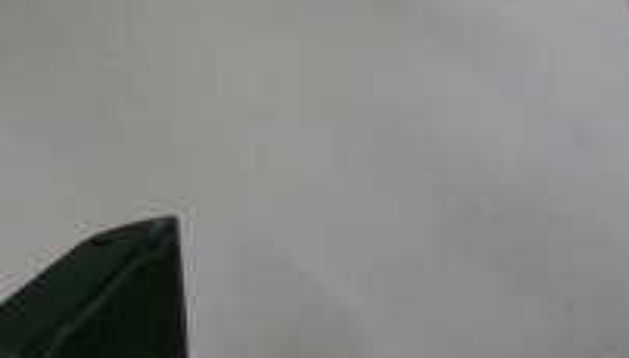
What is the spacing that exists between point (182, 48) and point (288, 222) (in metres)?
0.075

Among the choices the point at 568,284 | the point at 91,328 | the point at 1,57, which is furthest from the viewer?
the point at 1,57

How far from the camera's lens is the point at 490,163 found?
0.500ft

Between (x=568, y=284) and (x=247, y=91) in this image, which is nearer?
(x=568, y=284)

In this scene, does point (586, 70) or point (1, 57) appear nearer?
point (586, 70)

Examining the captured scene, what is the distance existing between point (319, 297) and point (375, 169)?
0.035 metres

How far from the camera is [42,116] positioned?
0.195 metres

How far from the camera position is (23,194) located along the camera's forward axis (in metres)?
0.177

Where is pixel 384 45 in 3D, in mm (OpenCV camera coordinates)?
(20, -37, 186)

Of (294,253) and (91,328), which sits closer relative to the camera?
(91,328)

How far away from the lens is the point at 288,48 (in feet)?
0.635

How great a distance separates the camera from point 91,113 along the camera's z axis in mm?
192

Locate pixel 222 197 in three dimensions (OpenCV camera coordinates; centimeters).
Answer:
(-2.1, 0.4, 16.3)

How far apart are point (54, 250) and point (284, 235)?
0.053 metres

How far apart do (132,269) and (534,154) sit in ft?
0.338

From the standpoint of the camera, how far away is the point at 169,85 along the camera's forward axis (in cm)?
19.3

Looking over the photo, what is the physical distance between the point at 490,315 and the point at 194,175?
0.080m

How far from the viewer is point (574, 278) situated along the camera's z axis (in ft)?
0.425

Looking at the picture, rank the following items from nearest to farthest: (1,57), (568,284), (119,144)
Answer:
(568,284) < (119,144) < (1,57)

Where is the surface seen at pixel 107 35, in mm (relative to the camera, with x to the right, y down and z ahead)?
(-61, -43, 214)

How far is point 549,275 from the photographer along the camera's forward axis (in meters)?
0.131

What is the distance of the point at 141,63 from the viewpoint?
0.202 metres

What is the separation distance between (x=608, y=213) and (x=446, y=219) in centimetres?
3.5
